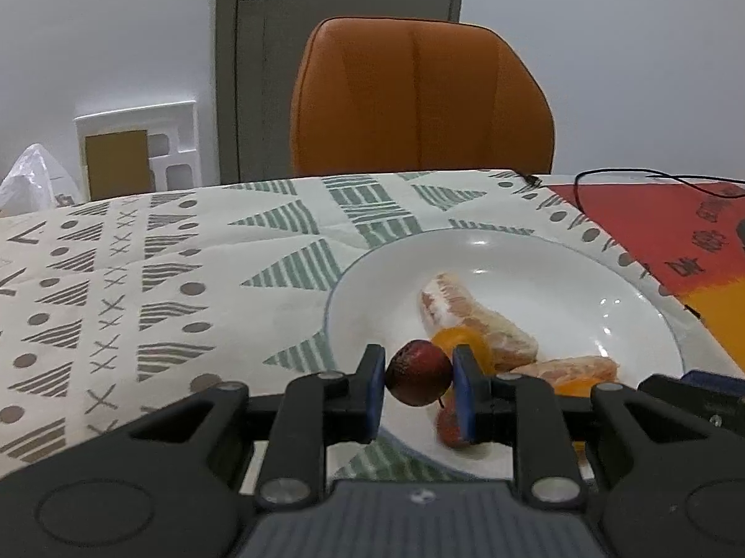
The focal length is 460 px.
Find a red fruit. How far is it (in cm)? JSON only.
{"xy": [420, 370], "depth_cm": 13.4}
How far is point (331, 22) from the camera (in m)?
0.64
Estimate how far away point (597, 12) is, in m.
0.98
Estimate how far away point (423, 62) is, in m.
0.73
